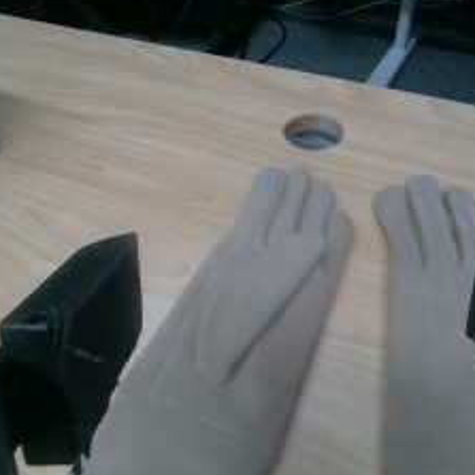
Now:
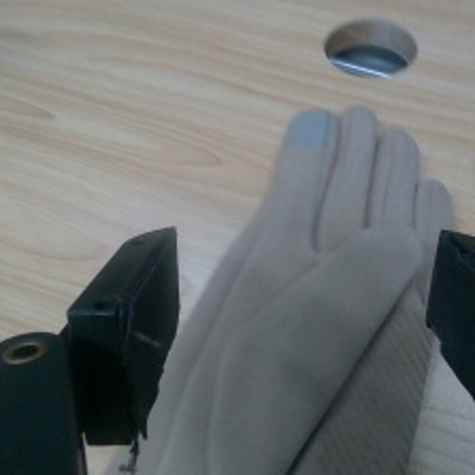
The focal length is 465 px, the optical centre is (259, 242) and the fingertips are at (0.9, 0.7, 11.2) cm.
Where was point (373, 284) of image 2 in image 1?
[294, 263]
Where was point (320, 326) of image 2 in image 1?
[263, 284]
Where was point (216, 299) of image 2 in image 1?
[204, 275]
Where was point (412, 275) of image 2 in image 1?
[317, 259]
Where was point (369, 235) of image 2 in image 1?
[296, 238]
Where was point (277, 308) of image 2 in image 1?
[239, 275]
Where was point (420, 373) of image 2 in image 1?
[322, 315]
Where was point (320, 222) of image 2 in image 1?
[269, 232]
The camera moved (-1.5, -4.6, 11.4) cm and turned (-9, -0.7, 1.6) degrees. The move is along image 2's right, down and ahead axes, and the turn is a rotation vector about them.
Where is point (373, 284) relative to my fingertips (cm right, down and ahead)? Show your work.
Same point in image 1: (294, 263)
Lens distortion: small
With the camera's turn undone = (294, 263) rotated by (9, 0.7, -1.6) degrees = (299, 189)
Disparity in y = 189 − 284 = -95 px
Pixels from centre = 189 − 242 = -53 px
Depth = (focal length × move down − pixels from centre × move ahead) / disparity = (465 × (-4.6) − (-53) × 11.4) / (-95) = (-2139 − (-604.2)) / (-95) = -1534.8 / (-95) = 16.2 cm
Right of the camera = (x − centre x) × depth / focal length = (373 − 259) × 16.2 / 465 = 4.0 cm
Down from the camera = (y − centre y) × depth / focal length = (284 − 242) × 16.2 / 465 = 1.5 cm
From the fingertips = (right, down, depth) − fingertips = (4.0, 1.5, 16.2) − (0.9, 0.7, 11.2) = (3.1, 0.8, 5.0) cm
Would closing now pinch that exact spot? no
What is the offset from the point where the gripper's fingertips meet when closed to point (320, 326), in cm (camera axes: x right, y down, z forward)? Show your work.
Same point in image 1: (263, 284)
Lens distortion: small
With the camera's turn undone = (263, 284) rotated by (9, 0.7, -1.6) degrees = (269, 211)
Disparity in y = 211 − 326 = -115 px
Pixels from centre = 211 − 242 = -31 px
Depth = (focal length × move down − pixels from centre × move ahead) / disparity = (465 × (-4.6) − (-31) × 11.4) / (-115) = (-2139 − (-353.4)) / (-115) = -1785.6 / (-115) = 15.5 cm
Right of the camera = (x − centre x) × depth / focal length = (320 − 259) × 15.5 / 465 = 2.0 cm
Down from the camera = (y − centre y) × depth / focal length = (326 − 242) × 15.5 / 465 = 2.8 cm
From the fingertips = (right, down, depth) − fingertips = (2.0, 2.8, 15.5) − (0.9, 0.7, 11.2) = (1.1, 2.1, 4.3) cm
Would closing now pinch that exact spot? no
